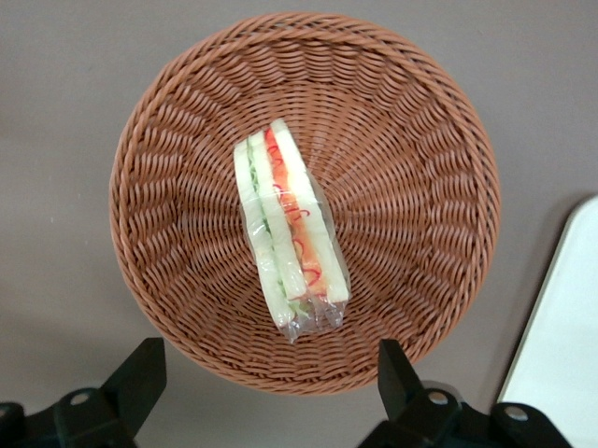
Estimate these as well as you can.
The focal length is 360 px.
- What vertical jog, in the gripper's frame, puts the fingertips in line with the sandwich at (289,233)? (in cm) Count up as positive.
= 4
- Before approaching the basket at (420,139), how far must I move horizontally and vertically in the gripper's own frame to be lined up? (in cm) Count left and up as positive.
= (-11, 10)
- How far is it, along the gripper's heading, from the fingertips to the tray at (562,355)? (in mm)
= 170
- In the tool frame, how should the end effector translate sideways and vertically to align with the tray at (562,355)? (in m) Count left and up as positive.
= (-0.27, -0.10)
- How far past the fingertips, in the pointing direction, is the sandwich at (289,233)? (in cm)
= 7
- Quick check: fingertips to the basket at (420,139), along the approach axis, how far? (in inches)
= 6
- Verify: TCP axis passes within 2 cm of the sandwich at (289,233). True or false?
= False.
